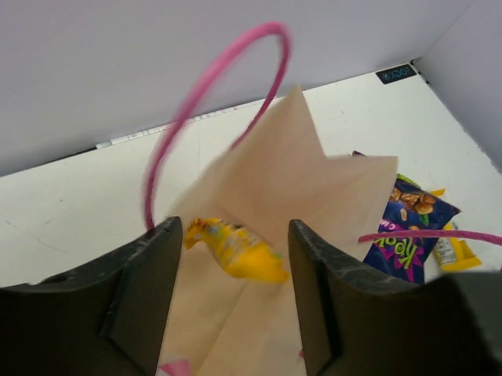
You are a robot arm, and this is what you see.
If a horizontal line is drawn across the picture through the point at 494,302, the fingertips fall above it.
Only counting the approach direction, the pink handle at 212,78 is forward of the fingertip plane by 32.8 centimetres.
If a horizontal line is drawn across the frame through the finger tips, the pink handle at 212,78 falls above it.
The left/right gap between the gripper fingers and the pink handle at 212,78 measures 4.5 centimetres to the left.
